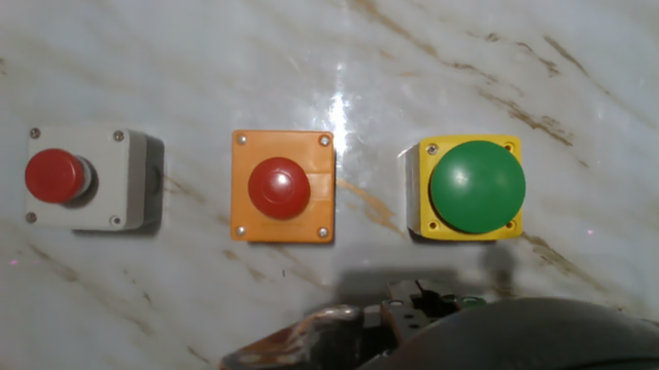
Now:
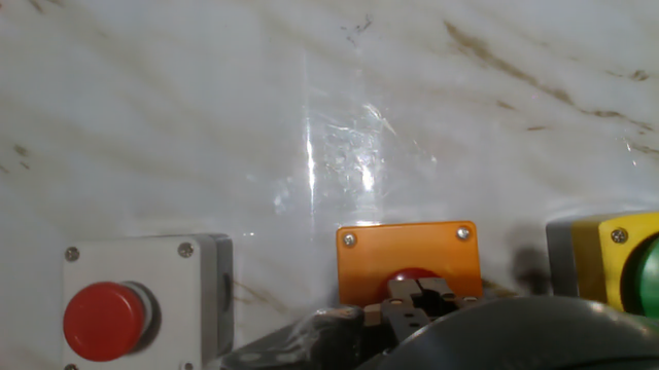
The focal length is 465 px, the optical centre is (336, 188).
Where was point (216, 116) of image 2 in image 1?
[157, 44]
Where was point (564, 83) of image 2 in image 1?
[432, 40]
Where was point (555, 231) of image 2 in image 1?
[409, 152]
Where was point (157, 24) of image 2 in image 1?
out of view
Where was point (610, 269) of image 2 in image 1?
[424, 172]
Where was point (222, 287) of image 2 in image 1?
[153, 177]
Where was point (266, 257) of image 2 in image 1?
[190, 158]
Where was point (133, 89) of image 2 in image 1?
[91, 17]
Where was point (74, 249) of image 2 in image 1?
[37, 129]
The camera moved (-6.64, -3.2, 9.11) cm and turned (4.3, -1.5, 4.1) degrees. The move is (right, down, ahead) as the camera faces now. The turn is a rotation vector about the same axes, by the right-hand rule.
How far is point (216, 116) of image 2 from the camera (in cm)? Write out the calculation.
Match in image 1: (157, 44)
Lens distortion: small
Without the rotation = (157, 44) rotated by (-4.3, 1.5, -4.1) degrees = (166, 95)
Parallax in x = 166 - 216 = -50 px
Pixels from centre = 166 - 336 = -170 px
Depth = (focal length * move right - pixels from centre * move ahead) / parallax = (465 * (-6.64) - (-170) * 9.11) / (-50) = (-3087.6 - (-1548.7)) / (-50) = -1538.9 / (-50) = 30.8 cm
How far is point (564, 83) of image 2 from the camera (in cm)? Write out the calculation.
Match in image 1: (432, 40)
Lens distortion: small
Without the rotation = (432, 40) rotated by (-4.3, 1.5, -4.1) degrees = (433, 70)
Parallax in x = 433 - 564 = -131 px
Pixels from centre = 433 - 336 = 97 px
Depth = (focal length * move right - pixels from centre * move ahead) / parallax = (465 * (-6.64) - 97 * 9.11) / (-131) = (-3087.6 - 883.67) / (-131) = -3971.27 / (-131) = 30.3 cm
